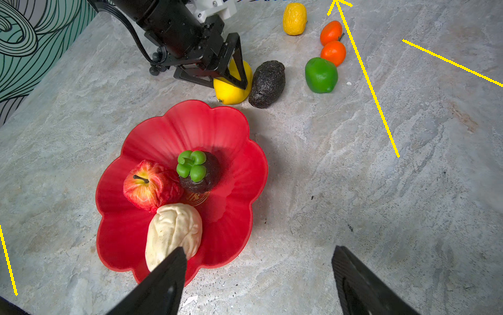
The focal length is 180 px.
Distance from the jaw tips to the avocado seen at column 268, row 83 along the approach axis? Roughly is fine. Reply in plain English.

Estimated 251 millimeters.

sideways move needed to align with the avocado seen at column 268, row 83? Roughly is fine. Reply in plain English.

It's 20 millimeters right.

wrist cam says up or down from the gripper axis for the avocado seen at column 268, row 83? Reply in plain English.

Should be up.

